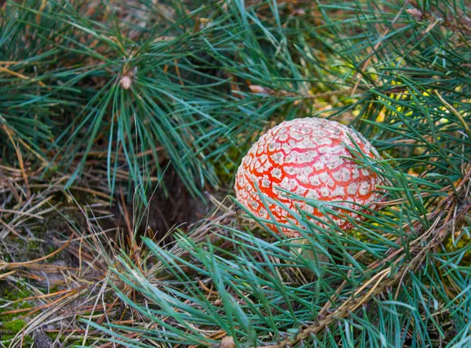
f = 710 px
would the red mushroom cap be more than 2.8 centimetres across Yep.
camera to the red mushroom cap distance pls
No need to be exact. 32 centimetres.
